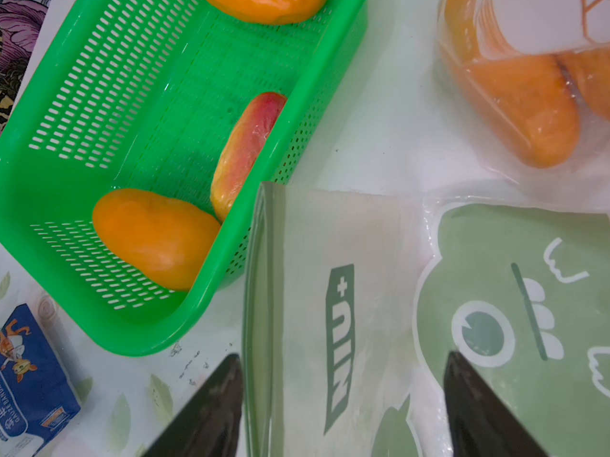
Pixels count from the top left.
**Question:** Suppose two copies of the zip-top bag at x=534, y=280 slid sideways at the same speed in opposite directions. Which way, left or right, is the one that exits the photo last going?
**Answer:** left

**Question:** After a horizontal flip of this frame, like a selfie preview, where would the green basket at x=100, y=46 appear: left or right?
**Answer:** right

